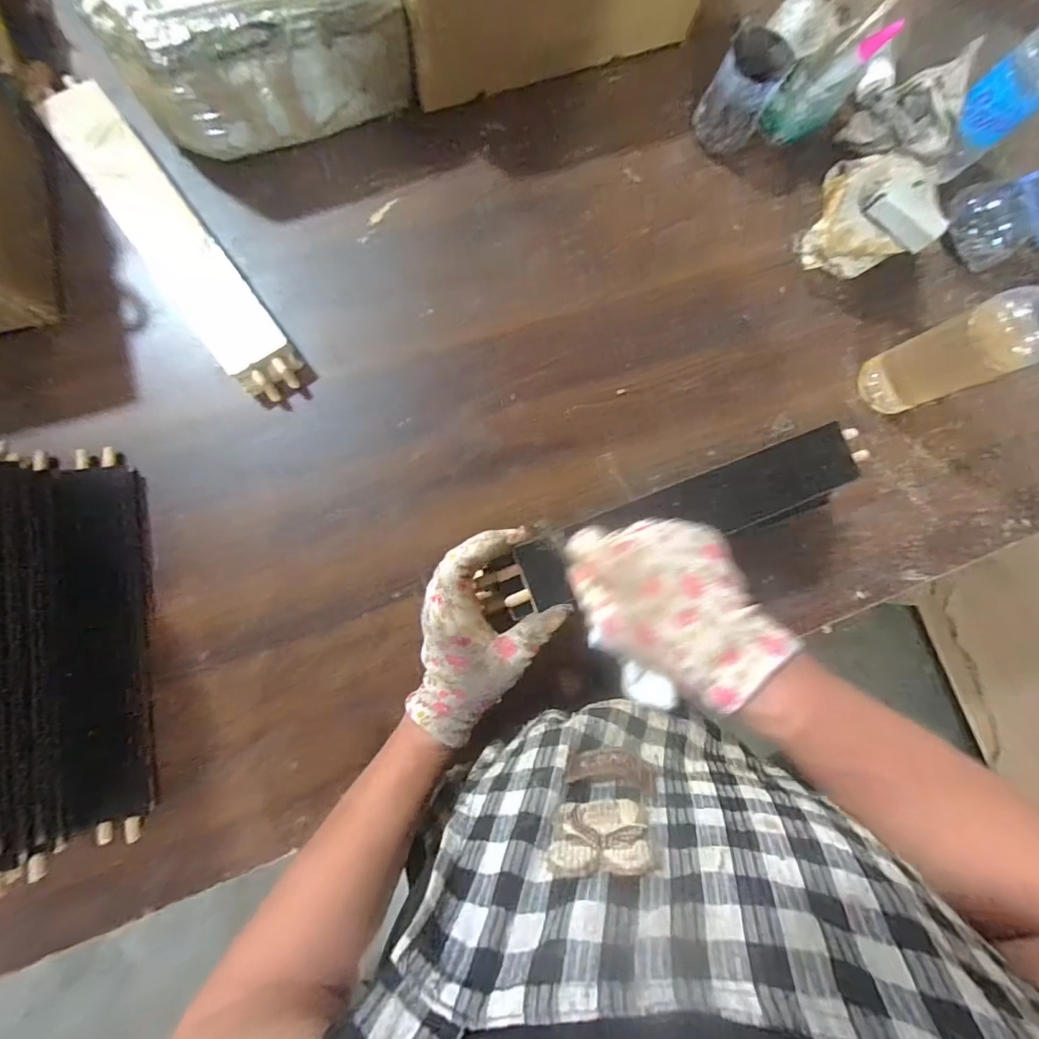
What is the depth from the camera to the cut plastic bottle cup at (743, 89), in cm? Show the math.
Opposite edges: (775, 31), (705, 151)
Real size across the view ≈ 14.2 cm
Size in the image = √((775 − 705)² + (151 − 31)²) = 139 px
Focal length ≈ 470 px
Depth = focal length × real size ÷ size in the image = 470 × 14.2 ÷ 139 = 48.0 cm
